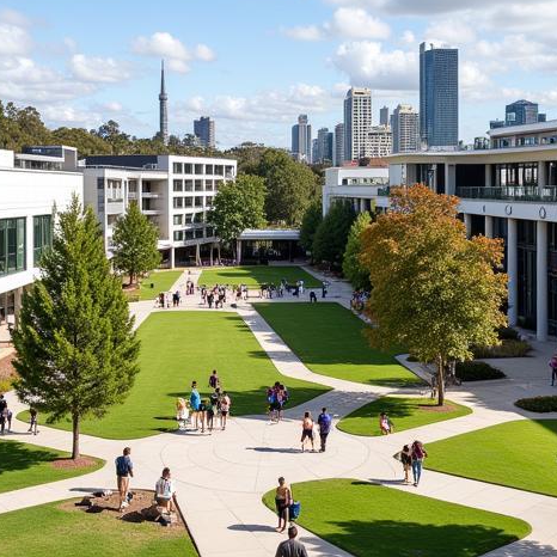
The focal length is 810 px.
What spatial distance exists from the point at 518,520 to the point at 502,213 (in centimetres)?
3509

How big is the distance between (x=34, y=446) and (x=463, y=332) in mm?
16733

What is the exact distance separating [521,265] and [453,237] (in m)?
24.7

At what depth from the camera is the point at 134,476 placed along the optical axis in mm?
24287

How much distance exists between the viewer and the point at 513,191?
174 ft

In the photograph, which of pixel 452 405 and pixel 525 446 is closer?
pixel 525 446

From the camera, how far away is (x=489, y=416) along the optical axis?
3279cm

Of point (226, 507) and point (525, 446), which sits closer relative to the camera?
point (226, 507)

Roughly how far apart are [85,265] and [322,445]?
10025 millimetres

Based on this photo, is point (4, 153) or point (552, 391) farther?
point (4, 153)

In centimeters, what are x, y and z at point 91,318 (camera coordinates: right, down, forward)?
(-559, 119, 2399)

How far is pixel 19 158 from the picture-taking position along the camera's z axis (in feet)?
256

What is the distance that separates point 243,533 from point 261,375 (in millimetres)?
20341

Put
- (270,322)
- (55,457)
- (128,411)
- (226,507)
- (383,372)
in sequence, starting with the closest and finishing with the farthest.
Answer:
1. (226,507)
2. (55,457)
3. (128,411)
4. (383,372)
5. (270,322)

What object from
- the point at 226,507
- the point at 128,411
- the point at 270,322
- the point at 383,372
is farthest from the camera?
the point at 270,322

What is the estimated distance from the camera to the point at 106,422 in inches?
1213

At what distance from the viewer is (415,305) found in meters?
32.8

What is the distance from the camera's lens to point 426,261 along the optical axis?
32.6 metres

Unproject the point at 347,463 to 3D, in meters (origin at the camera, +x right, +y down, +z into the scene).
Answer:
(2.16, 5.88, 26.45)

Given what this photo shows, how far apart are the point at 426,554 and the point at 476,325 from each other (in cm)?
1487

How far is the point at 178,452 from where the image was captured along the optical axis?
26884mm

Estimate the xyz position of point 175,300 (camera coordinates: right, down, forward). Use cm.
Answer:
(-868, 182, 6747)

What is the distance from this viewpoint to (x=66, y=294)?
2389 cm
